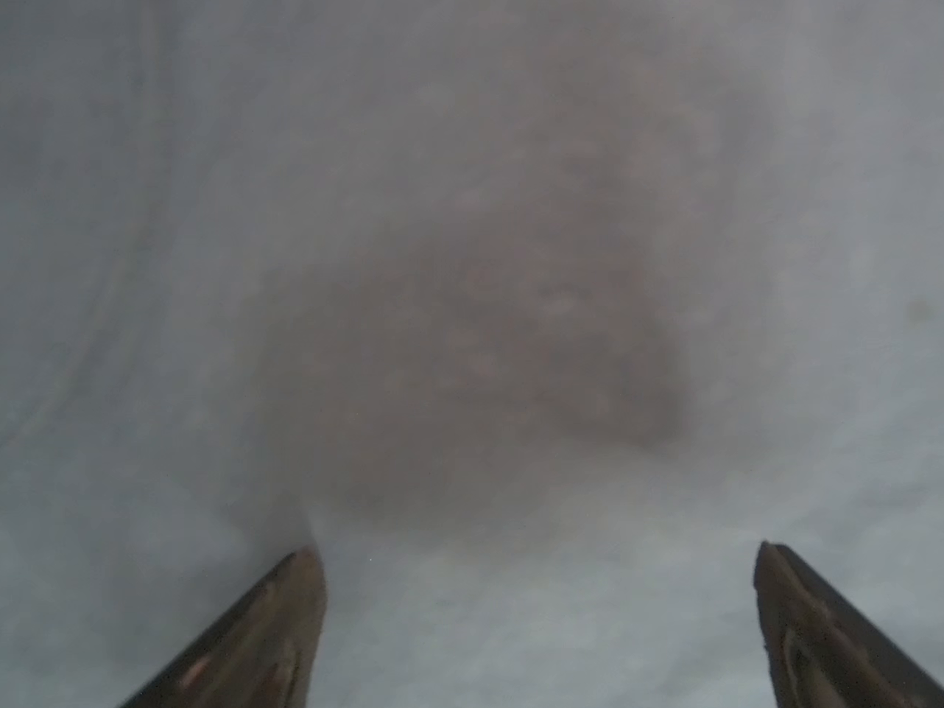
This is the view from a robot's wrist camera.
TCP advance needed to reach the grey cloth located at (542,216) = 4.0 cm.
end effector line-up move for the grey cloth located at (542,216) = 0.2 cm to the right and 5.4 cm up.
